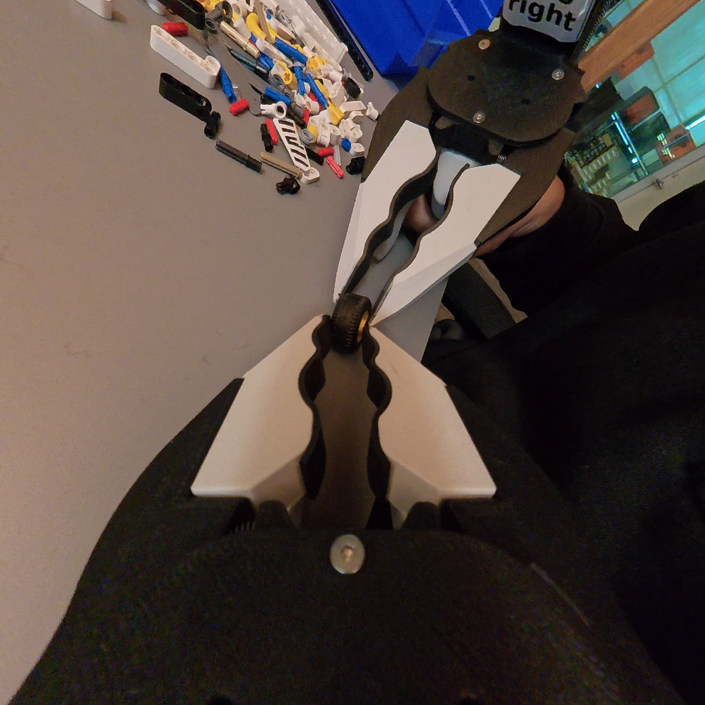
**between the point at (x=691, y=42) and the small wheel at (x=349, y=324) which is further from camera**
point at (x=691, y=42)

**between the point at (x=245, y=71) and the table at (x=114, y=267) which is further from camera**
point at (x=245, y=71)

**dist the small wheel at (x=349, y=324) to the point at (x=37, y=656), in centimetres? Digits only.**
13.8

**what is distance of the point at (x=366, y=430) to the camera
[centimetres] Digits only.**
16.1

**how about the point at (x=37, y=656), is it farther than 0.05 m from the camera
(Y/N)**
Y.

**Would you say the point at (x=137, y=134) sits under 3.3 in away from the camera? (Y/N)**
N.

